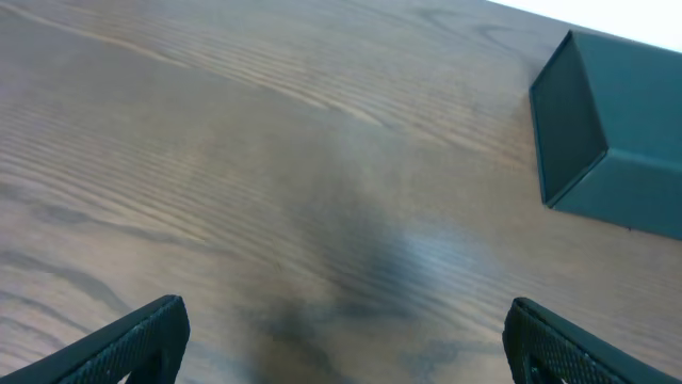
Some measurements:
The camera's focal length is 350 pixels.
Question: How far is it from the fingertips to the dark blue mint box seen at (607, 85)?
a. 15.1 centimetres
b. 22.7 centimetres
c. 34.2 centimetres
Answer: c

